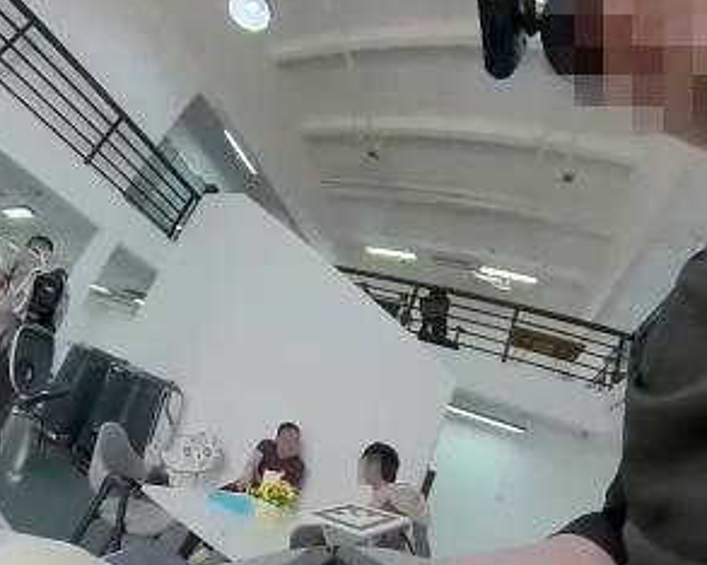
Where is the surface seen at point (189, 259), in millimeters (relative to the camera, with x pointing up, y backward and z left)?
(322, -4109, 1920)

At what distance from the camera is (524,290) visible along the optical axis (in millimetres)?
6935

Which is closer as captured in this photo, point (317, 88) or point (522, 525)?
point (522, 525)

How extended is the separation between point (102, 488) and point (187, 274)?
121.81 inches

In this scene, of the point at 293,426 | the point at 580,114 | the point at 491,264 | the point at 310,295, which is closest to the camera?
the point at 293,426

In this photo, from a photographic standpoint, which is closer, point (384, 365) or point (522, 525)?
point (384, 365)

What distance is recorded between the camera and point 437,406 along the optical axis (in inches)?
105.73

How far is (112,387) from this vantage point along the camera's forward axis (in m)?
2.744

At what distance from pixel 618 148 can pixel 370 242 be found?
4897mm

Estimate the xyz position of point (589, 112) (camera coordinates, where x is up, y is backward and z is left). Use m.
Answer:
(2.191, -4.072, -2.868)

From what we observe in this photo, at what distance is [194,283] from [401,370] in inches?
98.35

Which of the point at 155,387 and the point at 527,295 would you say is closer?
the point at 155,387

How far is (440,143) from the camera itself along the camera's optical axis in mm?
5428

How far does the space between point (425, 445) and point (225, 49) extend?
5536 millimetres

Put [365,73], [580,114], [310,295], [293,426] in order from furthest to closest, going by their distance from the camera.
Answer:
[365,73] → [580,114] → [310,295] → [293,426]

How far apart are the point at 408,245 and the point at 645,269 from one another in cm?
422.7

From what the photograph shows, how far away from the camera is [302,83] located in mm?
5504

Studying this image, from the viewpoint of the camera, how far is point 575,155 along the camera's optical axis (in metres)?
4.553

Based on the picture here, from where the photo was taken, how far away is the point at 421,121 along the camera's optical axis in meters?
5.297

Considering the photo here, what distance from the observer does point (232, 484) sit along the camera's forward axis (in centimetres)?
251.5

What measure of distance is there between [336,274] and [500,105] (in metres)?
3.264

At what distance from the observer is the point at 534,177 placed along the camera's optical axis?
511.8 cm

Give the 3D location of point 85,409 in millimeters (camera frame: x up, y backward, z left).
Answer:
(-1060, -2685, 2457)
